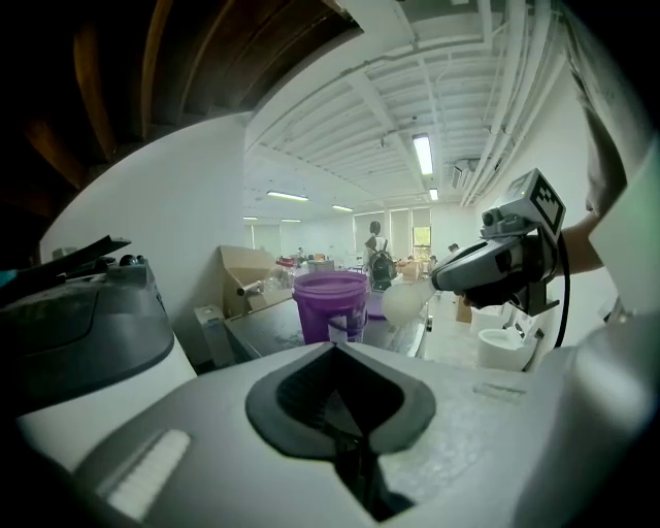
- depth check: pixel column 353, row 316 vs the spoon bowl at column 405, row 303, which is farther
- Pixel column 353, row 316
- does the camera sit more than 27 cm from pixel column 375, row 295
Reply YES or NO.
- YES
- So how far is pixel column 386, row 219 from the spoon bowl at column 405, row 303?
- 480.9 cm
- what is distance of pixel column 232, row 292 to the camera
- 91.0 cm
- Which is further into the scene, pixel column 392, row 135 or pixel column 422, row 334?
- Pixel column 392, row 135
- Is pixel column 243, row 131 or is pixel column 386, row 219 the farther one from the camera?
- Pixel column 386, row 219
